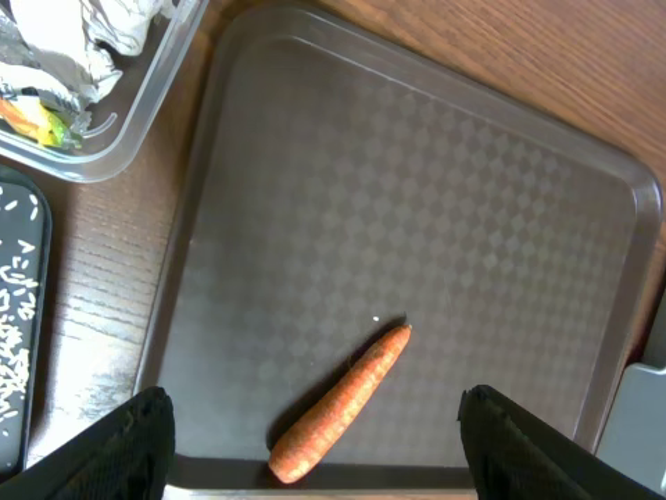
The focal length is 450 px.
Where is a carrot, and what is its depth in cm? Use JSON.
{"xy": [300, 450], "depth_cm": 28.6}
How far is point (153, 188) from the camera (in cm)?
25.9
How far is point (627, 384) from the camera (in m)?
0.428
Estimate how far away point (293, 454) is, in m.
0.285
